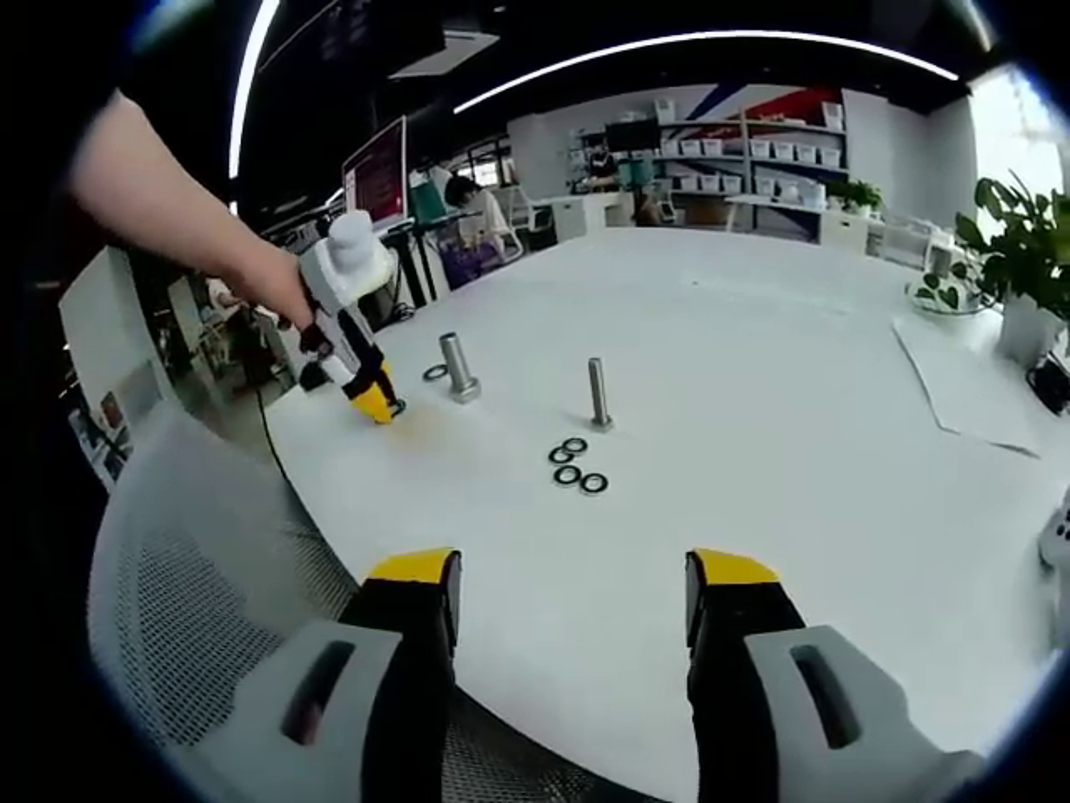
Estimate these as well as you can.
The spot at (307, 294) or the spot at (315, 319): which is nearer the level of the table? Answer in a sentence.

It's the spot at (315, 319).

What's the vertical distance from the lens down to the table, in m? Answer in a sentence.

It's 0.185 m up.

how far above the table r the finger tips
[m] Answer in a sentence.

The tips are 0.066 m up.

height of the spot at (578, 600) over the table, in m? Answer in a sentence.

It's 0.000 m up.

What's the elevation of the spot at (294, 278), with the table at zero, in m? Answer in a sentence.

Its height is 0.176 m.

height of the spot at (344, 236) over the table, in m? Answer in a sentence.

Its height is 0.191 m.

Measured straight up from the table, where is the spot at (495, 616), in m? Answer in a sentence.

It's 0.000 m up.

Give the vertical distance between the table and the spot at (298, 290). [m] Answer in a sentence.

It's 0.164 m up.

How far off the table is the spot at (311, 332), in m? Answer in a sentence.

Its height is 0.124 m.

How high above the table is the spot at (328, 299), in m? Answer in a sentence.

Its height is 0.146 m.

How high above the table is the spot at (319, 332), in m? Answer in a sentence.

Its height is 0.121 m.

